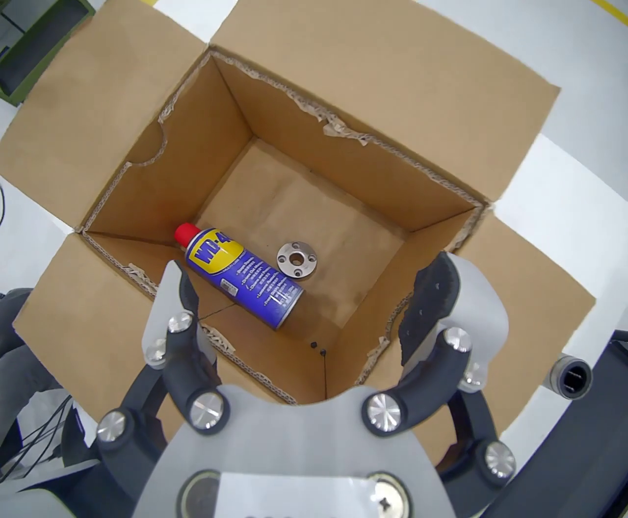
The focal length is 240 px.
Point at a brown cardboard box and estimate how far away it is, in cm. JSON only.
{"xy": [367, 132], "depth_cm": 20.3}
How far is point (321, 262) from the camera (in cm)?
34.6
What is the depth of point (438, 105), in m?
0.189
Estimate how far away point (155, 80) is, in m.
0.218
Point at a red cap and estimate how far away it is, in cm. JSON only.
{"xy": [184, 234], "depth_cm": 31.5}
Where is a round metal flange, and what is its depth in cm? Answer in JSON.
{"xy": [297, 259], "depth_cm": 34.0}
